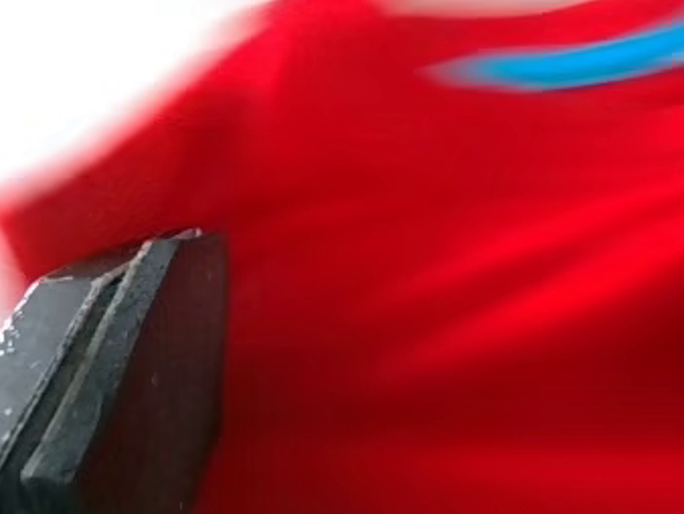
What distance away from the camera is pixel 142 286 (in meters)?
0.07

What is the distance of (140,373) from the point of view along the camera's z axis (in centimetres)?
7.0

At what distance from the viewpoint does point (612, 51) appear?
14.0 cm

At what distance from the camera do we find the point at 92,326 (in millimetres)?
69

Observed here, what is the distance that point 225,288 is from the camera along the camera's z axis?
9.0cm

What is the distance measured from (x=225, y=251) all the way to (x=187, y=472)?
0.02m

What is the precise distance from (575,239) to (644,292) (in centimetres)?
1.2

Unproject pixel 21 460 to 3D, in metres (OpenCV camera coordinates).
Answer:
(-0.023, 0.014, 0.059)

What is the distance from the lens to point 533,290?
0.328 ft

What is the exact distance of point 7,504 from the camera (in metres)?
0.06

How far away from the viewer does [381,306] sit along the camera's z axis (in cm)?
9.9

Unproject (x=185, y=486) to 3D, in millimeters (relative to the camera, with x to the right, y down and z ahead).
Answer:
(-15, 22, 79)

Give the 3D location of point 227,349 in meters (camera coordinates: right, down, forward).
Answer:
(-0.013, 0.010, 0.093)

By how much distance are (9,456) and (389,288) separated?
0.05m

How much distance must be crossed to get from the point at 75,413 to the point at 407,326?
4.5 cm

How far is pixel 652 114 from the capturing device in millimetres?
130

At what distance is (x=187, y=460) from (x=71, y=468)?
0.072ft
